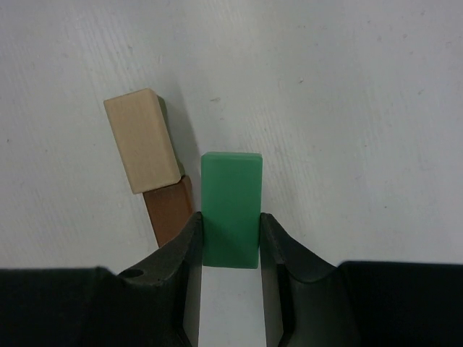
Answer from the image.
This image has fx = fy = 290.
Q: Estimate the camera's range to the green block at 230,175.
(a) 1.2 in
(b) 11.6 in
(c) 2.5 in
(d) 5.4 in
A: (d)
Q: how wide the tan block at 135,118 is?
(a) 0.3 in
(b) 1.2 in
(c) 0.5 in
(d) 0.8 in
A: (b)
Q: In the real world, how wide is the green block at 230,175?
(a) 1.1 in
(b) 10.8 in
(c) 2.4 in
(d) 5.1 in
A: (a)
